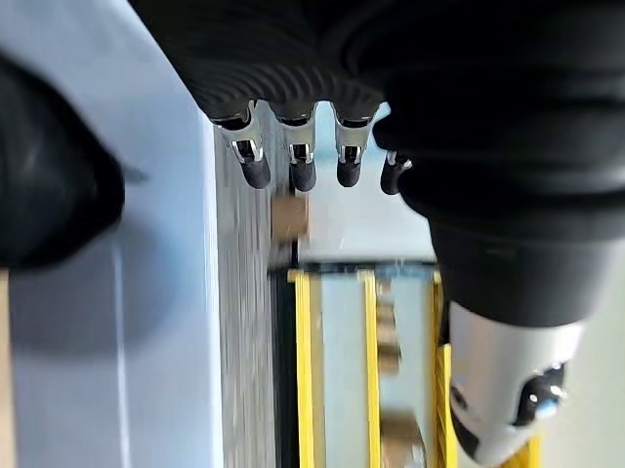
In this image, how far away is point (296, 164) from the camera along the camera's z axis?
173mm

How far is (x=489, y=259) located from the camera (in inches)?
2.31

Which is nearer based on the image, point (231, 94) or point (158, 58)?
point (231, 94)

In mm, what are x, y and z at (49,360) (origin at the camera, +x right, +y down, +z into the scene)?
(-182, 73, 206)

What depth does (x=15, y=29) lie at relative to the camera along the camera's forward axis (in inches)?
5.49

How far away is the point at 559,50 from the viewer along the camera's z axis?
40mm

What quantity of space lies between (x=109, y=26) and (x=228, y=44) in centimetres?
15.1

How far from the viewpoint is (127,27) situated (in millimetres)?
164

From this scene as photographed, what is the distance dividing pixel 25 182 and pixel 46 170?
0.01m

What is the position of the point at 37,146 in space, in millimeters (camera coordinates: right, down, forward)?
(-158, -59, 171)

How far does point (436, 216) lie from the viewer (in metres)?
0.06

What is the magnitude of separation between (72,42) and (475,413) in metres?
0.24

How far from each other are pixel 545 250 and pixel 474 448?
0.06 metres

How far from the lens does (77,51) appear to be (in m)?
0.16

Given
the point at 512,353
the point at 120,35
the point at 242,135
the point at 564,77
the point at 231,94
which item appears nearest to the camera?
the point at 564,77

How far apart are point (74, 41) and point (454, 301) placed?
8.63 inches

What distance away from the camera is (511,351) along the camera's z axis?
6.4cm

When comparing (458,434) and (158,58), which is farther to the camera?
(158,58)

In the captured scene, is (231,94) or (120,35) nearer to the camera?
(231,94)

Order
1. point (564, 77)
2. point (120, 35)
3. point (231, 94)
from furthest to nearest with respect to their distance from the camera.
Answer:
point (120, 35) → point (231, 94) → point (564, 77)

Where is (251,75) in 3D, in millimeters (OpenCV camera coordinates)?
(-17, -44, 75)

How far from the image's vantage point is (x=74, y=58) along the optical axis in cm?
16.7
